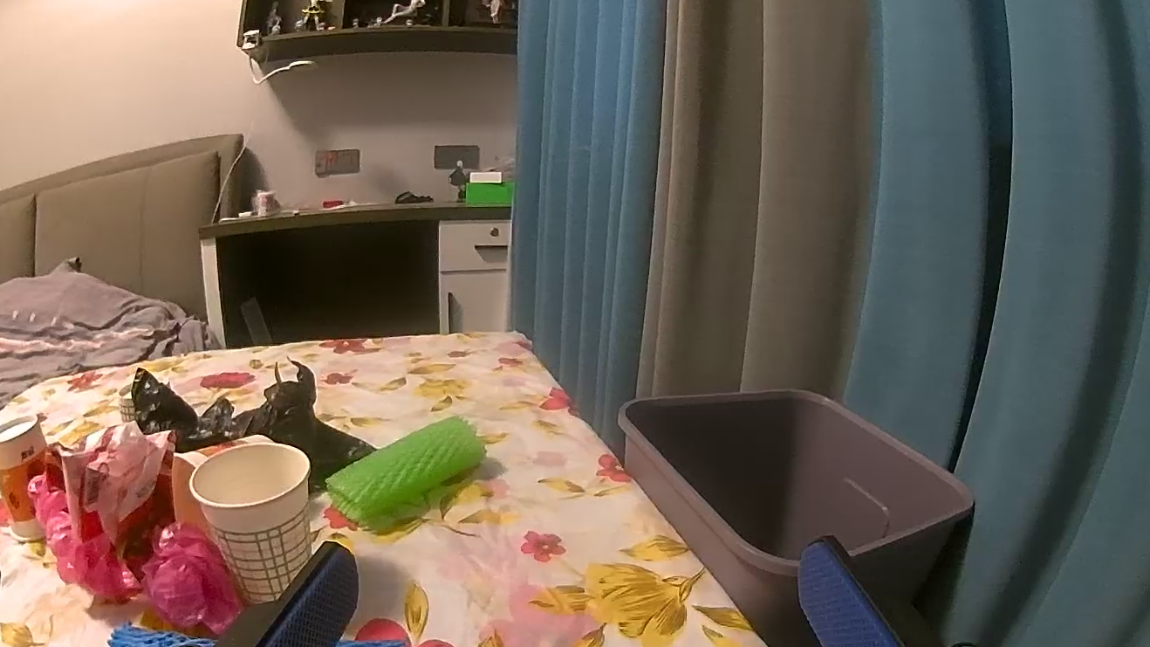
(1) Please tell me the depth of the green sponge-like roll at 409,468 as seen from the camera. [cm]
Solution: About 35.9 cm from the camera.
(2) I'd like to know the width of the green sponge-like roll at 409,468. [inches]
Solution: Around 1.9 in, I'd say.
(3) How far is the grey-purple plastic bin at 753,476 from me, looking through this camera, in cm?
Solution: Estimated at 51.6 cm.
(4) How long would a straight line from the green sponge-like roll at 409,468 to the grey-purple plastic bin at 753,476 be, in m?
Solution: Somewhere around 0.333 m.
